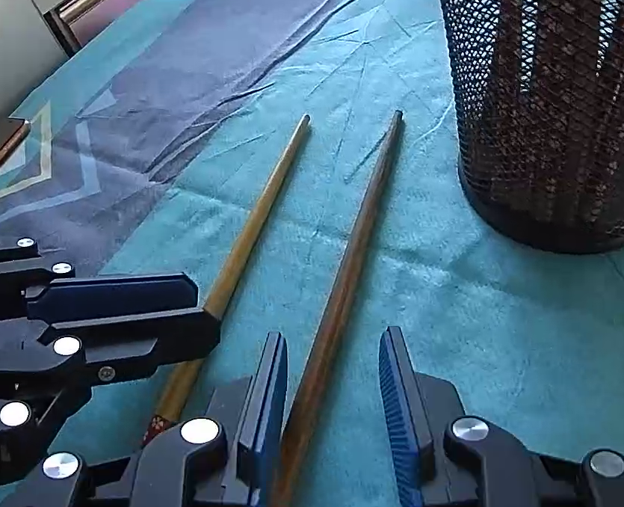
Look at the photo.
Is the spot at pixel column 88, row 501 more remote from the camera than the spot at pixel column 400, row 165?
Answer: no
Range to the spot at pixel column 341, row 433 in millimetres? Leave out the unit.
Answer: 118
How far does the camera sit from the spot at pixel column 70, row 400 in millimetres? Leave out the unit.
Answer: 99
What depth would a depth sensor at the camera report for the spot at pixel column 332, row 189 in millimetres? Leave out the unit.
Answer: 174
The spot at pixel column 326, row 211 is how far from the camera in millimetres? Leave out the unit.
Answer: 169
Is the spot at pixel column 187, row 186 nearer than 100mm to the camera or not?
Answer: no
